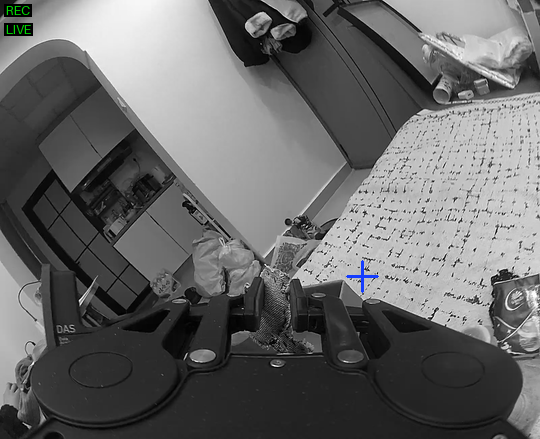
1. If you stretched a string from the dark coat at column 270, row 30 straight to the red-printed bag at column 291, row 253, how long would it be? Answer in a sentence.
As the crow flies, the dark coat at column 270, row 30 to the red-printed bag at column 291, row 253 is 112 cm.
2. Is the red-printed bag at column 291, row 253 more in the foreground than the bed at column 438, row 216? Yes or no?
No
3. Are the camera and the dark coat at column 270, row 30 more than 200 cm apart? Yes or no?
No
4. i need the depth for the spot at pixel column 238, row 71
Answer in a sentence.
As far as I can tell, the spot at pixel column 238, row 71 is 128 cm from the camera.
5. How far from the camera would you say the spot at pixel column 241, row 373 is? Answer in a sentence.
The depth of the spot at pixel column 241, row 373 is 5 cm.
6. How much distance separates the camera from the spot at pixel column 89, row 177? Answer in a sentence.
The distance between the lens and the spot at pixel column 89, row 177 is 203 cm.
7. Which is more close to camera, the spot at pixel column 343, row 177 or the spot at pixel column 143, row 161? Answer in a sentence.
In the depth comparison of the spot at pixel column 343, row 177 and the spot at pixel column 143, row 161, the closer one is the spot at pixel column 343, row 177.
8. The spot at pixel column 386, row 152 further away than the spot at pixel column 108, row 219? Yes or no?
No
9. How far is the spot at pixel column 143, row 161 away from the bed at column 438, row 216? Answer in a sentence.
Between the spot at pixel column 143, row 161 and the bed at column 438, row 216, the distance is 281 cm.
